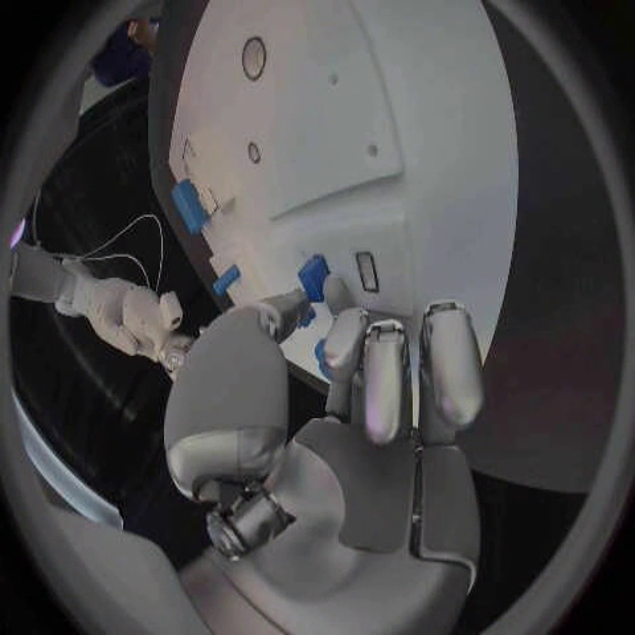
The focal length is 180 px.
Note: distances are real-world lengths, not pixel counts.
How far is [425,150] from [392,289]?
0.204 ft

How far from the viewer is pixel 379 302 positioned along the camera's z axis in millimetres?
113

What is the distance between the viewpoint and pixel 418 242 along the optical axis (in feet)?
0.263

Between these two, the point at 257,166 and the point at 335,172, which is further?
the point at 257,166

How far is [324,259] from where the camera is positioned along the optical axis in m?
0.120

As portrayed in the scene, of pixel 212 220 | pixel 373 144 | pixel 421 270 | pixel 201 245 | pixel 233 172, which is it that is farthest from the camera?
pixel 201 245

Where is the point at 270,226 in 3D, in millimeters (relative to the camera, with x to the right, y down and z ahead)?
(-43, -63, 143)

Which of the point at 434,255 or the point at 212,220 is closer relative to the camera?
the point at 434,255

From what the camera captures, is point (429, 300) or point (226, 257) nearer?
point (429, 300)

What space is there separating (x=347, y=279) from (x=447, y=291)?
2.50 inches

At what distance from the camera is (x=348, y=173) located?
0.075 meters

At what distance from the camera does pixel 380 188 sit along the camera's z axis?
7.6 cm

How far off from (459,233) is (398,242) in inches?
1.20

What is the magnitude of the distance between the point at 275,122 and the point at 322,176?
0.128 ft

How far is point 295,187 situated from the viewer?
97 millimetres

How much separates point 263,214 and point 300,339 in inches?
6.15

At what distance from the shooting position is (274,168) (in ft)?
0.317

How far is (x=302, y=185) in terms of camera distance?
3.71 inches

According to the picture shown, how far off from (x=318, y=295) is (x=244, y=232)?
11.4 centimetres

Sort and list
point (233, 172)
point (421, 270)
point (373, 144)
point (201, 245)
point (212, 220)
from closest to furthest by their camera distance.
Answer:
point (373, 144) → point (421, 270) → point (233, 172) → point (212, 220) → point (201, 245)

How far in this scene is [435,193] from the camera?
62 mm

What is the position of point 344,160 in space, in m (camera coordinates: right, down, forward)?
(0.011, -0.059, 0.071)

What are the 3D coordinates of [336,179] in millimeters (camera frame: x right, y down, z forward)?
(8, -56, 80)
